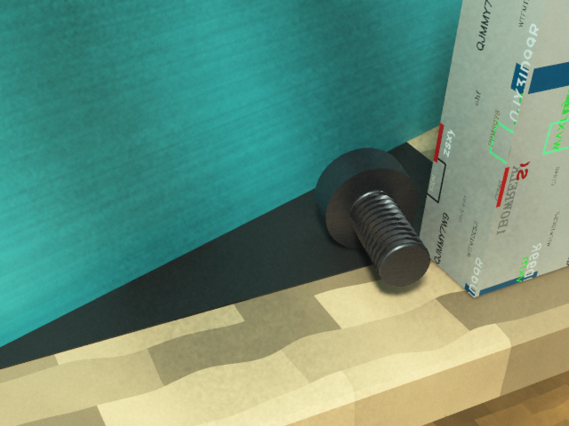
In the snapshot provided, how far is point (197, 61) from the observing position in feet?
0.937

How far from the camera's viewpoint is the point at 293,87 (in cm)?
33.0

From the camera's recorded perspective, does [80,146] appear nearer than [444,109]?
Yes

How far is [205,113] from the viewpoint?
0.300 metres

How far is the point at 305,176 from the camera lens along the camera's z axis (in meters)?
0.363

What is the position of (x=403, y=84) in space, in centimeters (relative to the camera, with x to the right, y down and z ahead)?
(5.6, -6.0, 38.9)

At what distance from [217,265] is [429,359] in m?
0.089

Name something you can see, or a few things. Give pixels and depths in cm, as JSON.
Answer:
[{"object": "bolt", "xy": [373, 212], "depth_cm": 30.8}]

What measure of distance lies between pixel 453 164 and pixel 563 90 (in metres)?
0.048

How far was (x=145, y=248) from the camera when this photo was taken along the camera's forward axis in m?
0.307

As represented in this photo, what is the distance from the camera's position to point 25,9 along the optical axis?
229mm

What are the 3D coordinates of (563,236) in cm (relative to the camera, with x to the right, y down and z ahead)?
(10.7, 0.9, 32.0)

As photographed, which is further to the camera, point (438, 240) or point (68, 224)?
point (438, 240)

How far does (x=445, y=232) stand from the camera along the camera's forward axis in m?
0.318

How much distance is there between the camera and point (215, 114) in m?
0.304

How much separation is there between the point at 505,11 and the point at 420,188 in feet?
0.410

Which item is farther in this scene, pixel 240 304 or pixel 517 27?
pixel 240 304

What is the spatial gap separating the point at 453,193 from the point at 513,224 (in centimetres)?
2.5
